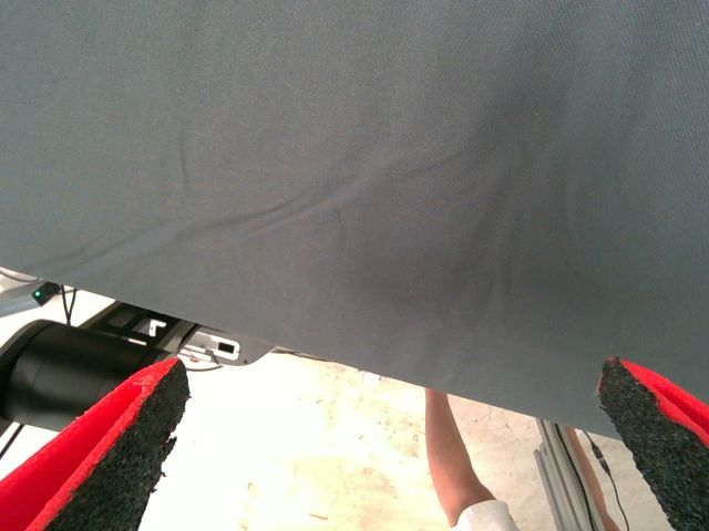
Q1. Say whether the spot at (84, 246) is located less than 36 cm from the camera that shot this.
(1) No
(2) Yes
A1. (2)

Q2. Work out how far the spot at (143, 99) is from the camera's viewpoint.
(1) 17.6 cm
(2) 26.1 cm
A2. (1)

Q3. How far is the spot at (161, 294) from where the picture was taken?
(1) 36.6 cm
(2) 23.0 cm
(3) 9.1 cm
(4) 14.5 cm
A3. (2)

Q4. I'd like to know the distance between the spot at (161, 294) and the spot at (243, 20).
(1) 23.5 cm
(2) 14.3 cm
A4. (2)

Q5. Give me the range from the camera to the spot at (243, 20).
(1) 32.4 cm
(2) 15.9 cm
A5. (2)

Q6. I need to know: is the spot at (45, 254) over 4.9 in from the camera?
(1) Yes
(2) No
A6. (1)

